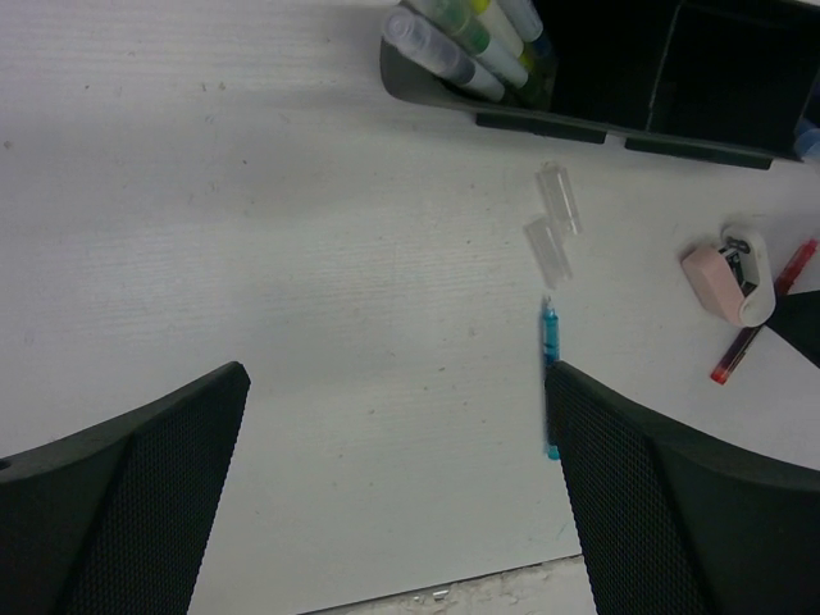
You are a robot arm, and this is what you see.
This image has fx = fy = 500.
Input: So is the blue pen at (551, 336) left of the fingers, or right of them?
Output: right
Input: distance camera the blue pen at (551, 336)
I need it in inches.
Output: ~12.4 inches
